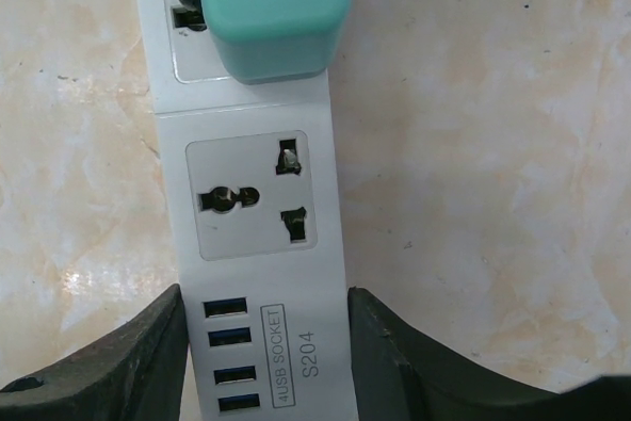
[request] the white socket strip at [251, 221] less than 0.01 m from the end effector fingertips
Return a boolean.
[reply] False
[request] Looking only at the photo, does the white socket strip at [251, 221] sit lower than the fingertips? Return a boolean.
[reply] False
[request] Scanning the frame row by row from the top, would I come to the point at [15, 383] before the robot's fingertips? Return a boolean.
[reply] False
